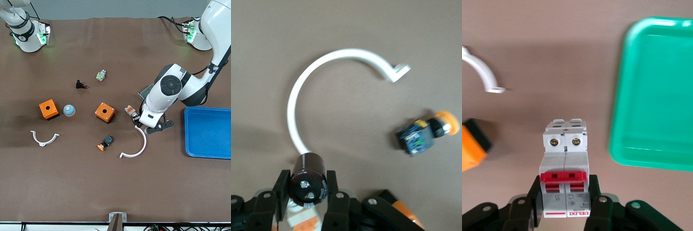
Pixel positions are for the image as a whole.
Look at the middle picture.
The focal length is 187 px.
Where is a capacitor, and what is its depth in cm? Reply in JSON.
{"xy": [307, 178], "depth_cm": 13.6}
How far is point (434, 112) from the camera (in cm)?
28.7
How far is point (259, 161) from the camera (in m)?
0.255
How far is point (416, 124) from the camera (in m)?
0.268
